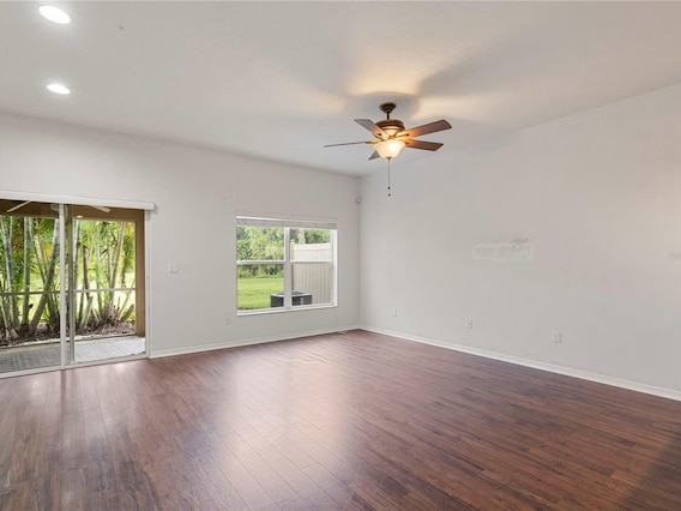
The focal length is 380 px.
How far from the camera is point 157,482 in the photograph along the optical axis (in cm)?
220

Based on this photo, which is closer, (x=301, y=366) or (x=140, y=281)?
(x=301, y=366)

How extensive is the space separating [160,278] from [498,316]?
4.46 meters

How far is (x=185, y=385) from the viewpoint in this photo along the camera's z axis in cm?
388

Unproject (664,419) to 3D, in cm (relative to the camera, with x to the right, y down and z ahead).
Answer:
(260, 132, 316)

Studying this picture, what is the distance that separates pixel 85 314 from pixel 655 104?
22.1ft

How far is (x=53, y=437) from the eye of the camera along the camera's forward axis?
8.96 feet

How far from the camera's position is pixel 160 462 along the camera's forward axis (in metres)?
2.41

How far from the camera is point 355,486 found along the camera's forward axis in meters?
2.20

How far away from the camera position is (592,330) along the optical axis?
13.6 ft

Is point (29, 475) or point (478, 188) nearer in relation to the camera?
point (29, 475)

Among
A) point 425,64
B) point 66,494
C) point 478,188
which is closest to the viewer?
point 66,494

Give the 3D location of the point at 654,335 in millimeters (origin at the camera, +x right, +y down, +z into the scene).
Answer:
(2991, 762, 3755)

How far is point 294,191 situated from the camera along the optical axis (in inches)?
248

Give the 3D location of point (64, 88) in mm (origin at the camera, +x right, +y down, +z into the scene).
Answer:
(-2556, -1545, 3454)

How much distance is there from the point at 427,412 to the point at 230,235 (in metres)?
3.73

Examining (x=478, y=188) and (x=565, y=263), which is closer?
(x=565, y=263)

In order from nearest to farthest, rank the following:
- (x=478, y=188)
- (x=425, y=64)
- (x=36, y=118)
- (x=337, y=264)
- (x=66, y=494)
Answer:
1. (x=66, y=494)
2. (x=425, y=64)
3. (x=36, y=118)
4. (x=478, y=188)
5. (x=337, y=264)

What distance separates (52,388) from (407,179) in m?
5.33

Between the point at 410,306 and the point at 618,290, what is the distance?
2.81 m

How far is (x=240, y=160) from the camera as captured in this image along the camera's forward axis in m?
5.73

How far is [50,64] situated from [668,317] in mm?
5837

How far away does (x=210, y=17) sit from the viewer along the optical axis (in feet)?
8.07
